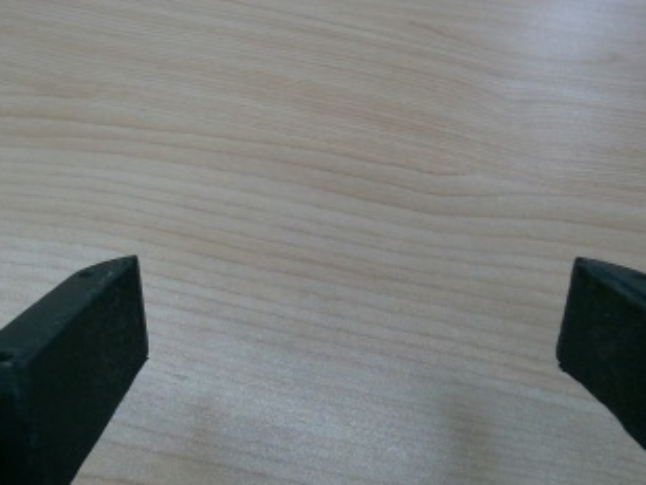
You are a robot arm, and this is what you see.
**Question:** Are the camera and the surface at (532, 235) separated by more than 100 millimetres? Yes or no?
**Answer:** Yes.

**Question:** Given 200 millimetres, is the surface at (159, 264) nearer the camera than that? Yes or no?
**Answer:** Yes.

**Question:** Distance of the surface at (270, 371) from the lens in millimetres?
**Answer:** 126 millimetres.

**Question:** State how much farther from the camera the surface at (538, 185) is than the surface at (588, 345). Answer in millimetres.
**Answer:** 83 millimetres.

**Question:** 300 millimetres — is the surface at (465, 118) closer than that to the camera? Yes or no?
**Answer:** Yes.

**Question:** Tell me how far it is between the surface at (538, 185) and the surface at (465, 118). Answer in millimetres.
**Answer:** 41 millimetres.

**Question:** What depth does the camera see the surface at (162, 143) at in millimetres?
**Answer:** 173 millimetres.

